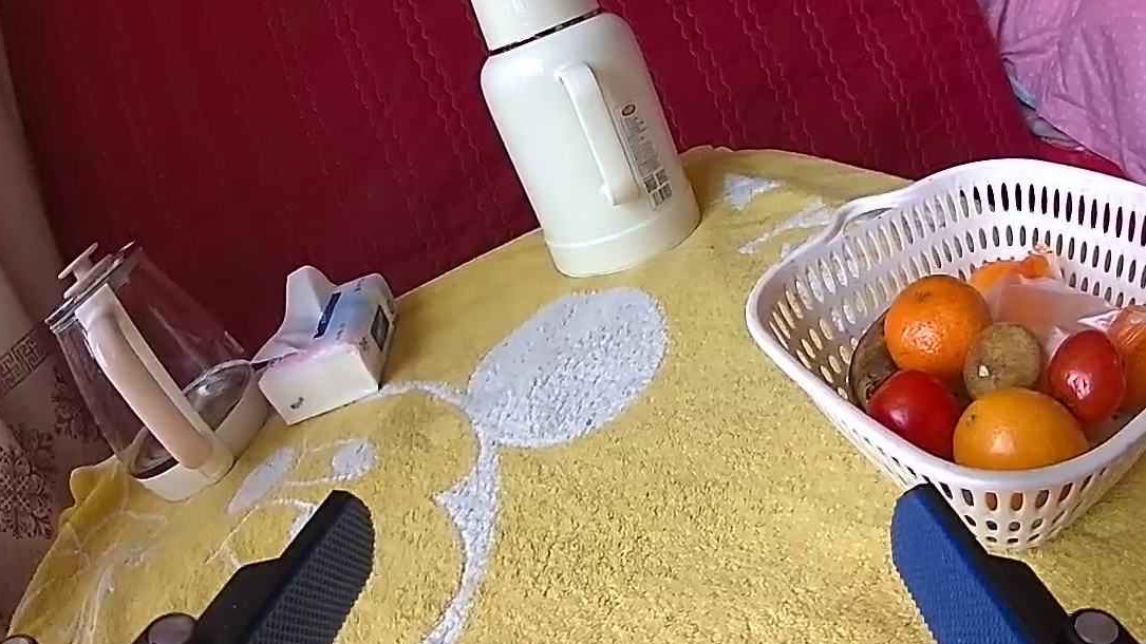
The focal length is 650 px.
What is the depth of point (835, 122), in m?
1.019
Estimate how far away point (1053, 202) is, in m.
0.243
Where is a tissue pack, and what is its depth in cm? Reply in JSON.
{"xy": [327, 340], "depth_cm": 43.9}
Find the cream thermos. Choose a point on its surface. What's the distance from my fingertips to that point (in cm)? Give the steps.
Where the fingertips would meet: at (630, 476), depth ≈ 13.1 cm
Cream thermos: at (579, 117), depth ≈ 40.4 cm
Forward = object depth − fingertip depth = 40.4 − 13.1 = 27.3 cm
Right of the fingertips ≈ -3.3 cm
Down from the fingertips ≈ -15.6 cm
Distance = √(forward² + right² + down²) = √(27.3² + (-3.3)² + (-15.6)²) = 31.6 cm
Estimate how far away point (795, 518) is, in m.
0.232
